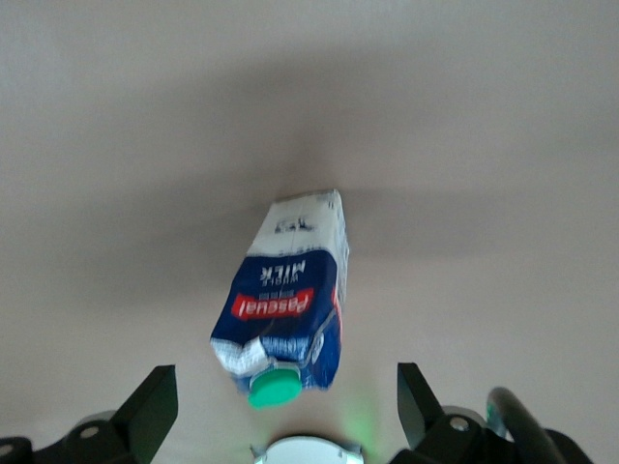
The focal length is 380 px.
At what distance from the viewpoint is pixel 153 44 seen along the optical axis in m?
0.326

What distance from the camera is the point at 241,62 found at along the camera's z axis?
328 millimetres

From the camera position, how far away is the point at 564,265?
407 mm

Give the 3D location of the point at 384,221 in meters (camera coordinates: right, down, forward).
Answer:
(0.077, -0.012, 0.396)

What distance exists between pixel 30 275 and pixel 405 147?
1.587 ft

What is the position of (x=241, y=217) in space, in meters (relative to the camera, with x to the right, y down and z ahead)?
(-0.077, -0.017, 0.408)

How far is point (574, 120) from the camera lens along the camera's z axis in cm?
33.1

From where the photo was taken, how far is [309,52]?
320 millimetres

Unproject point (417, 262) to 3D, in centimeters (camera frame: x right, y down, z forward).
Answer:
(11.8, 3.2, 41.9)

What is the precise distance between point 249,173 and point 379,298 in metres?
0.212

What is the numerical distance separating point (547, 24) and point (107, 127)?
0.401 metres

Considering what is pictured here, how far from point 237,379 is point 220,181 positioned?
21.5cm

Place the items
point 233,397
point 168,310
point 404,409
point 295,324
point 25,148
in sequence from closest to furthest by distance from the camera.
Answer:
point 404,409, point 295,324, point 25,148, point 168,310, point 233,397

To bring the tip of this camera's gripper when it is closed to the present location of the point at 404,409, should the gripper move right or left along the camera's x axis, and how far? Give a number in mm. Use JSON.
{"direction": "right", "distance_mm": 46}

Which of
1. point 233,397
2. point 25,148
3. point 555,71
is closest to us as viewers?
point 555,71

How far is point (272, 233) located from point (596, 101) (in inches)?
11.96

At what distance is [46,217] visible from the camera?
426 mm

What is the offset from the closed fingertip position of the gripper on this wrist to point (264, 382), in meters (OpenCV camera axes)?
(-0.019, 0.033, 0.068)

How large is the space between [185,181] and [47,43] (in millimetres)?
166

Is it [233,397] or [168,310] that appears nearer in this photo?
[168,310]

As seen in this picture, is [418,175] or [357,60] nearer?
[357,60]

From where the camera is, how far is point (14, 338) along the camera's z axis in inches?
21.15

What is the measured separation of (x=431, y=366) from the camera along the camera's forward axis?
502mm

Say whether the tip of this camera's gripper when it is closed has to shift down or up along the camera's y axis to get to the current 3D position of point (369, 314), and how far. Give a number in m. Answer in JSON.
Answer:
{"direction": "down", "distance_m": 0.041}

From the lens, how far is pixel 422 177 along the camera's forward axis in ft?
1.208

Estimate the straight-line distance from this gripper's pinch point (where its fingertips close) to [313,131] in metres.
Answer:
0.246

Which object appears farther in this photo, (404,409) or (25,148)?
(25,148)
